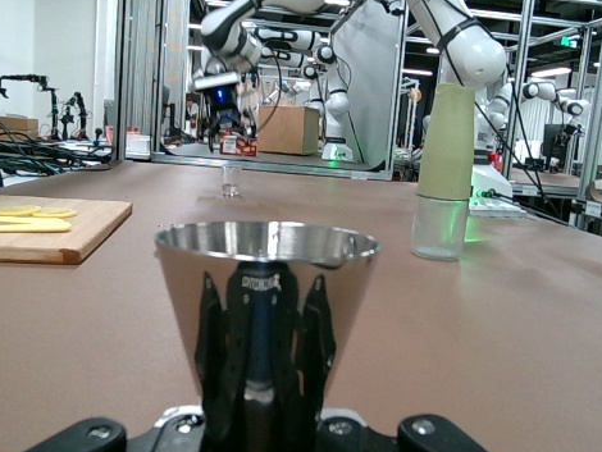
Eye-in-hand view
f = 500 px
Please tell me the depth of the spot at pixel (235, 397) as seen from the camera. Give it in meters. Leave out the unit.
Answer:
0.088
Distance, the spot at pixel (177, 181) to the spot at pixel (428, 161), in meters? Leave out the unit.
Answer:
0.839
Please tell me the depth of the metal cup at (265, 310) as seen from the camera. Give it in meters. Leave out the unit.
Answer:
0.084
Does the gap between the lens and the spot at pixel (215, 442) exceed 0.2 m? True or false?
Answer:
false
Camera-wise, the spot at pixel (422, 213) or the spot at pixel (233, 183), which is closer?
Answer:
spot at pixel (422, 213)
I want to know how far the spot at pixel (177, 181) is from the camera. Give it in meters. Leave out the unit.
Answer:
1.335
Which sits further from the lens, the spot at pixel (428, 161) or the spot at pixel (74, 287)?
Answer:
spot at pixel (428, 161)
